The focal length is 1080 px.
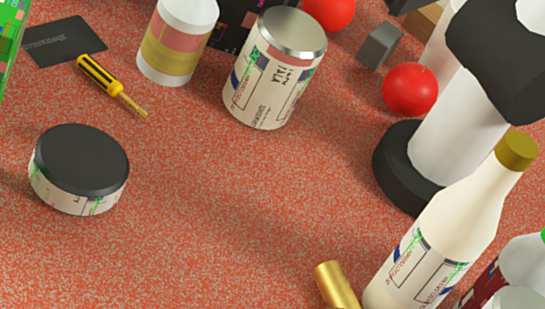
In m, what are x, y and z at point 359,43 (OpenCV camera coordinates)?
(0.101, -0.130, 1.267)

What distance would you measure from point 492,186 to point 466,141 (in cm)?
18.9

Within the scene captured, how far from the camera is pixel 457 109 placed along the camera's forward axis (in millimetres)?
1039

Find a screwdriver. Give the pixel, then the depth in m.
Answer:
(106,81), 1.043 m

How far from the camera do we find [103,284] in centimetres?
89.8

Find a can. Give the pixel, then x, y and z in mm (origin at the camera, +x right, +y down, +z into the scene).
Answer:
(78, 169), at (-167, 13, 925)

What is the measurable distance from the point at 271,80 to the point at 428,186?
19.1 cm

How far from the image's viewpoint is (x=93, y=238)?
927 millimetres

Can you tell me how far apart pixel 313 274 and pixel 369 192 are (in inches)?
5.90

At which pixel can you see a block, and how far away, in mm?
(423, 22), 1303 mm

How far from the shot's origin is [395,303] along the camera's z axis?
3.140ft

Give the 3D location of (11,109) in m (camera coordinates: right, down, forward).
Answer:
(-0.241, -0.042, 0.991)

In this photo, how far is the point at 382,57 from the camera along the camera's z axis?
4.011 feet

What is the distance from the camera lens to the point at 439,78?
4.015ft

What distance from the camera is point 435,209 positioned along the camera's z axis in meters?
0.900

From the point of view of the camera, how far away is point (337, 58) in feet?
4.038
